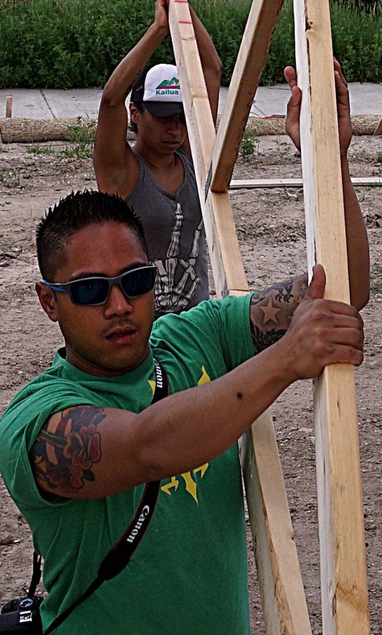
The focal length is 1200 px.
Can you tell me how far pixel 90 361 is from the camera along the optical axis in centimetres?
240

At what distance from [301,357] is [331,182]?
1.16 feet

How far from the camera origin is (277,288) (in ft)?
8.43

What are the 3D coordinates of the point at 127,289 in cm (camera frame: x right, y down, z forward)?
(-12, -5, 236)

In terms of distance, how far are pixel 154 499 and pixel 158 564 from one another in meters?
0.13

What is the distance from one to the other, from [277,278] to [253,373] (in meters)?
5.62

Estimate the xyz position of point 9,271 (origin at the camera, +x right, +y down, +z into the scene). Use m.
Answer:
(-1.18, -0.30, 7.96)

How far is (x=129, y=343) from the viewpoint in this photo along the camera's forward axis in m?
2.37

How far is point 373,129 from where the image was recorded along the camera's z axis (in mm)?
10373

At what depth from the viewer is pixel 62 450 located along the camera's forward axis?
2.16 meters

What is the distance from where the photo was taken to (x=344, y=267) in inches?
82.2

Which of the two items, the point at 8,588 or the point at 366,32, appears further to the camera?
the point at 366,32

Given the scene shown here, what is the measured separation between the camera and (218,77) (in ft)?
15.2

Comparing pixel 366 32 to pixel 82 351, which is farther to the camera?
pixel 366 32

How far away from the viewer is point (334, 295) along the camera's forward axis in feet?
6.71

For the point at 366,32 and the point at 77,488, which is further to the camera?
the point at 366,32

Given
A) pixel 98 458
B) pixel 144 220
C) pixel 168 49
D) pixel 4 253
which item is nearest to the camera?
pixel 98 458

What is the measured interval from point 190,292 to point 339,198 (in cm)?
227

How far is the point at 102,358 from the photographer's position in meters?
2.37

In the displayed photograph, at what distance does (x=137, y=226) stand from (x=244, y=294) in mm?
387

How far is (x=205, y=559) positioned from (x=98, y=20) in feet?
30.5

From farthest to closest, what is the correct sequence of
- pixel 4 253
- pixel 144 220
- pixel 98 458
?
1. pixel 4 253
2. pixel 144 220
3. pixel 98 458

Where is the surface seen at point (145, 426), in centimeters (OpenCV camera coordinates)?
(-8, 19, 210)
